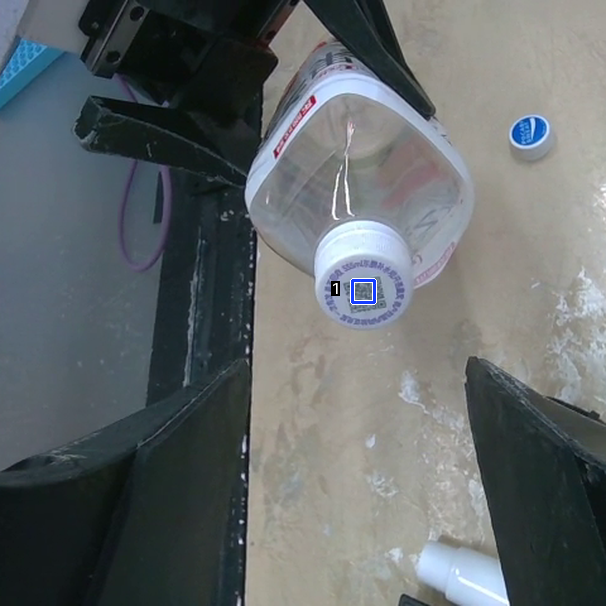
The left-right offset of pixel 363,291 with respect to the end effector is 0.1in right.
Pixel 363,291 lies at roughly 5.7in from the camera.
